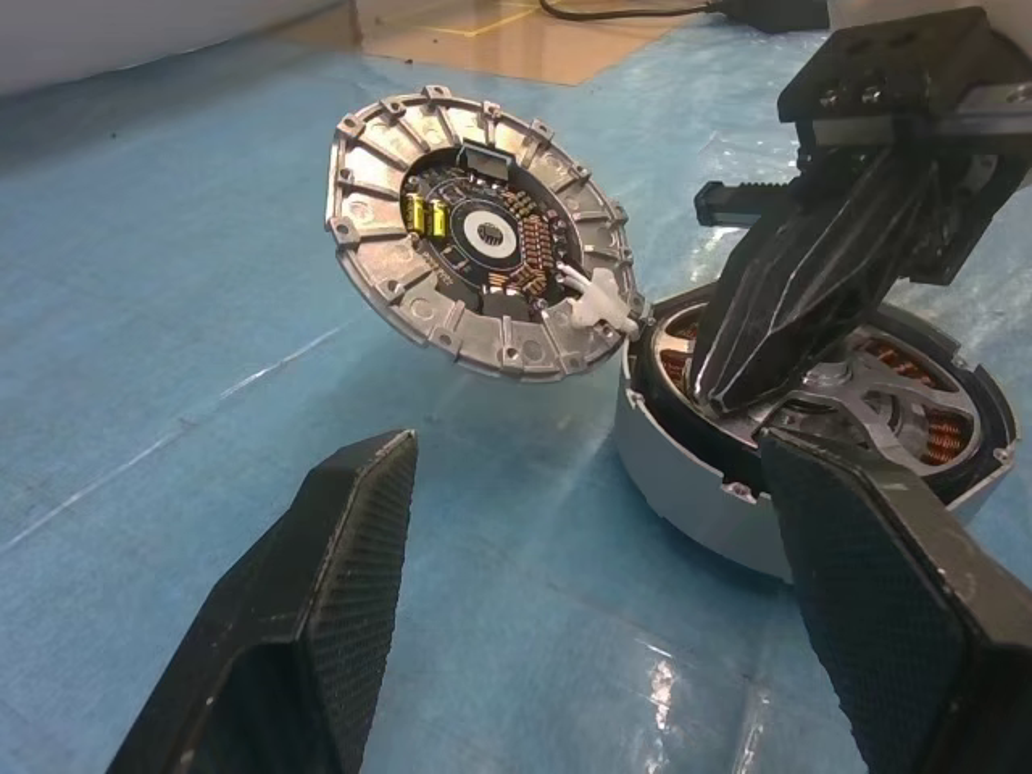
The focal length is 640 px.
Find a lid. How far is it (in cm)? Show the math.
Pixel: (478, 237)
Endpoints: (366, 107), (591, 365)
Apparent span = √((591 − 366)² + (365 − 107)²) = 342 px
Physical span ≈ 8.9 cm
Distance = focal length × physical span ÷ apparent span = 640 × 8.9 ÷ 342 = 16.7 cm
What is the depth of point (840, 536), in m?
0.079
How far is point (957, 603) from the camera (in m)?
0.061
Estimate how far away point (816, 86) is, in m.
0.154
